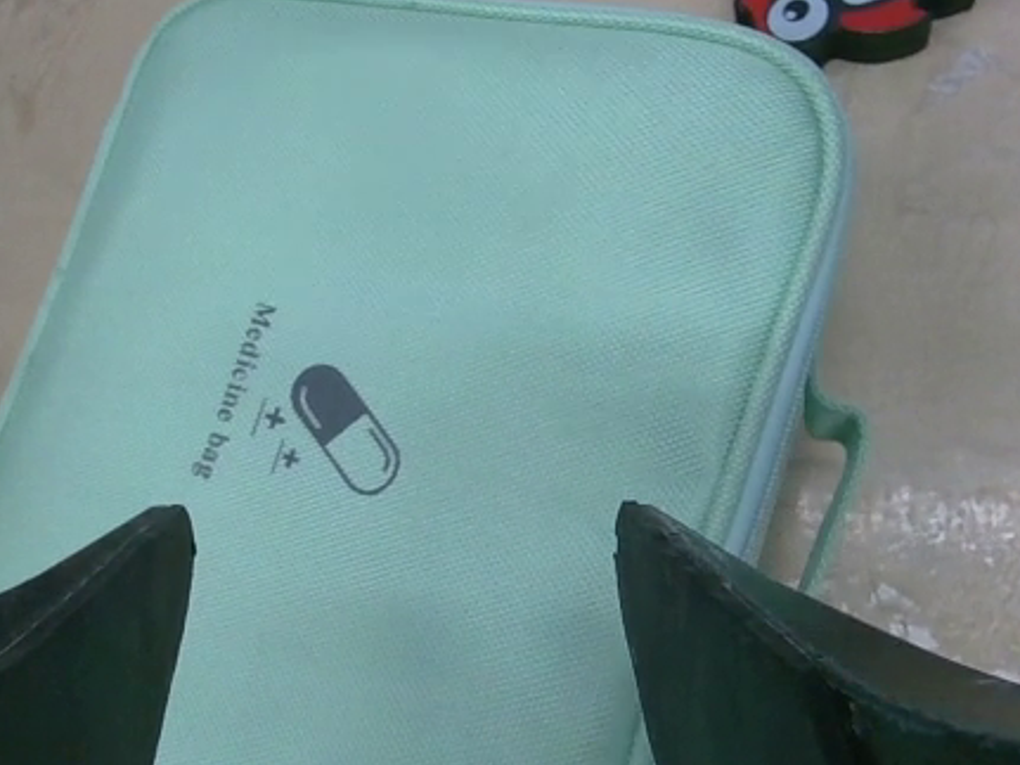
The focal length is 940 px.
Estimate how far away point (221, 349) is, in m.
0.263
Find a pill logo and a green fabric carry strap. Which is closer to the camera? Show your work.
Pill logo: at (332, 410), depth ≈ 24.6 cm
Green fabric carry strap: at (831, 422), depth ≈ 28.0 cm
Comparison: 24.6 < 28.0
Closer: pill logo
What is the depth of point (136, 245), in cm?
28.2
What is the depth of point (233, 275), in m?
0.266
